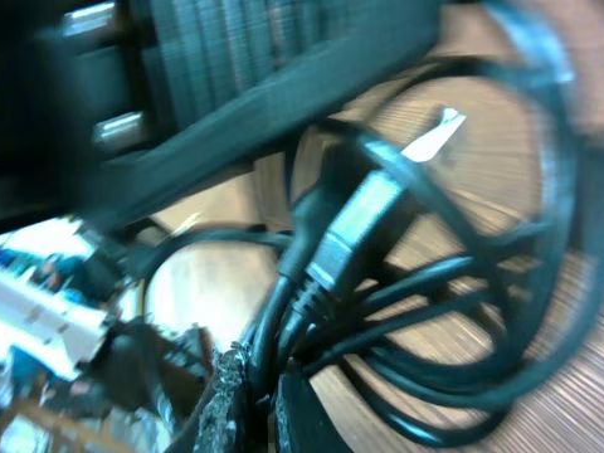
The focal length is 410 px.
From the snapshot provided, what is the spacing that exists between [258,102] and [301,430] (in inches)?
2.18

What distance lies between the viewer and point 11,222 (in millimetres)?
86

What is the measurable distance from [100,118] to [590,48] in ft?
1.77

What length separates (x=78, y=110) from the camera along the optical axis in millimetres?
78

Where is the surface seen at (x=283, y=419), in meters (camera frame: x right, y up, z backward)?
(-0.003, -0.031, -0.065)

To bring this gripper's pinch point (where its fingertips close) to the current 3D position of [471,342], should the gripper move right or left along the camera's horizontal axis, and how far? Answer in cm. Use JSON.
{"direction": "right", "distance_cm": 14.1}

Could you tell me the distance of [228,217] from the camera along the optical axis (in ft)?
2.77

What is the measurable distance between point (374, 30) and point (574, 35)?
0.55m

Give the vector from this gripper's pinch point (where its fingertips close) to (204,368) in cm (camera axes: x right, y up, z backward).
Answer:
(-11.5, -14.3, -41.0)

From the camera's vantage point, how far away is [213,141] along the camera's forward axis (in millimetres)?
78

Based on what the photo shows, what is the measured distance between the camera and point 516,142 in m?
0.44

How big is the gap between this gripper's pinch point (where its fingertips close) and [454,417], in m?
0.26

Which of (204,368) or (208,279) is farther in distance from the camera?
(208,279)

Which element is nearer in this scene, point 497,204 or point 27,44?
point 27,44

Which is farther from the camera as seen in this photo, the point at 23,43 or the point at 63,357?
the point at 63,357

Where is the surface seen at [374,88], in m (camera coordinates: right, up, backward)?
(0.012, 0.024, -0.071)

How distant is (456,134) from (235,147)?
490mm

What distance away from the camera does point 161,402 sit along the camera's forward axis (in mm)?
437

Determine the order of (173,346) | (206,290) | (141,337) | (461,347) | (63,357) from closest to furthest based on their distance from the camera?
(461,347) → (63,357) → (141,337) → (173,346) → (206,290)

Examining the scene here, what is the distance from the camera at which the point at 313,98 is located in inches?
2.84

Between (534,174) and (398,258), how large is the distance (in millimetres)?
150

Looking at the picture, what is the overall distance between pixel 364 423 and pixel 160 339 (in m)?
0.24

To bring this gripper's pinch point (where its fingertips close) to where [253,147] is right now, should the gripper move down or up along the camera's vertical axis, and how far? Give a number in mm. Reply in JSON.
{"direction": "up", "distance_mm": 49}

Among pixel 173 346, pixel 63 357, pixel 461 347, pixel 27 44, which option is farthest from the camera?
pixel 173 346

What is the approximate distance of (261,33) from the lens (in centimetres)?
7.3

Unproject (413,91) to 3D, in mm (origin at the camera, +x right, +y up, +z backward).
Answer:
(174, 213, -655)

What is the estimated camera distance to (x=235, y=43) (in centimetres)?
7.4
